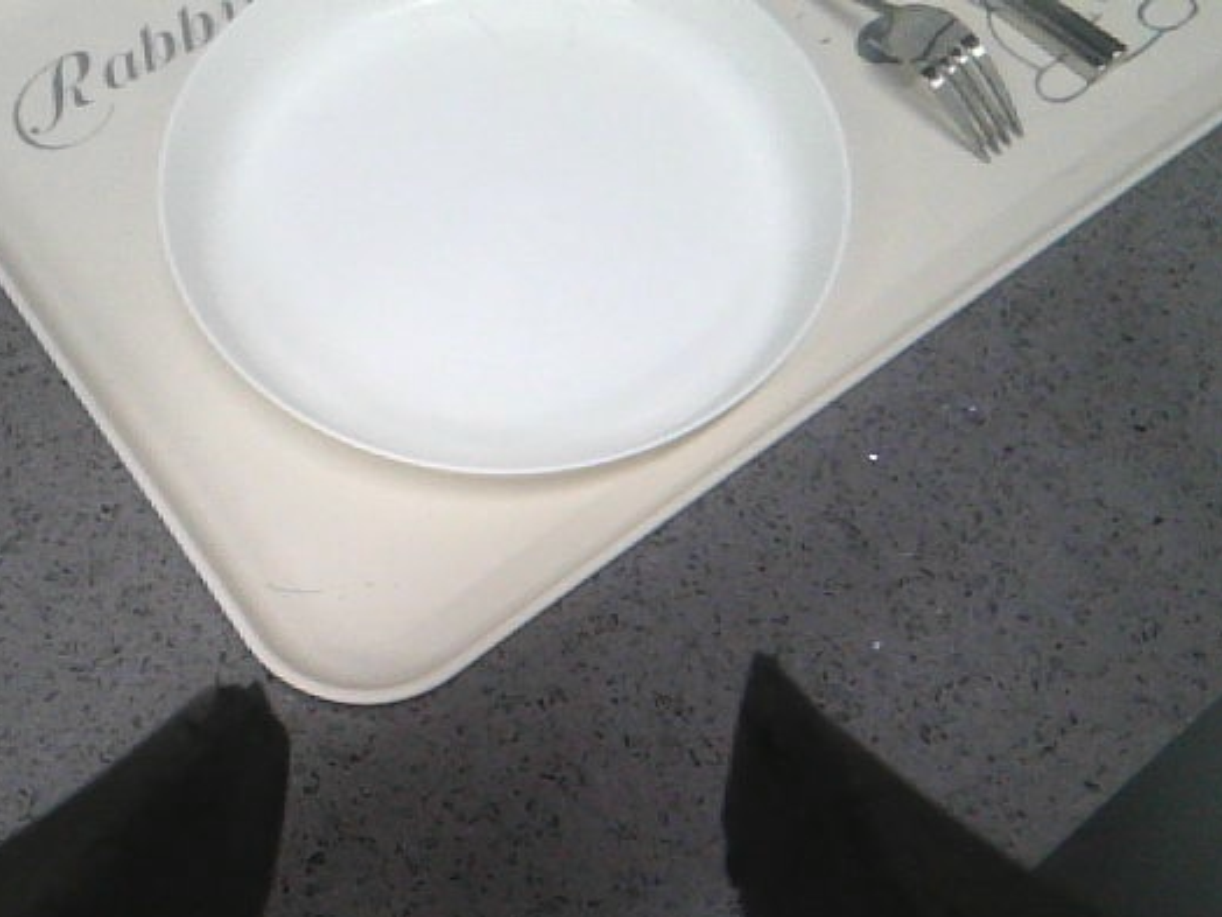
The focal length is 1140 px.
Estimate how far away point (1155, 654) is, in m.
0.275
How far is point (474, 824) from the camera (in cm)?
25.9
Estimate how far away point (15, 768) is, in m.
0.265
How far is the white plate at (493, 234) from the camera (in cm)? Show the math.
Real span ≈ 18.1 cm
Edges: (164, 236), (845, 236)
Span in pixels = 845 - 164 = 681 px
Depth = focal length × real span / span in pixels = 1140 × 18.1 / 681 = 30.3 cm
